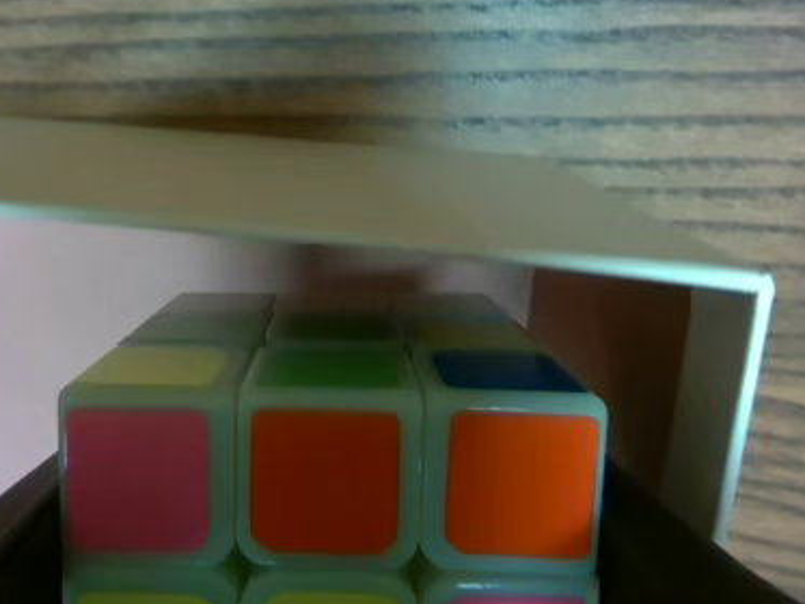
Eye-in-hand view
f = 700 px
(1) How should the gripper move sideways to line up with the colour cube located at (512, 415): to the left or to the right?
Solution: right
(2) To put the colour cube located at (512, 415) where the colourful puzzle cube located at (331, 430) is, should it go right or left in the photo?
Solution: left
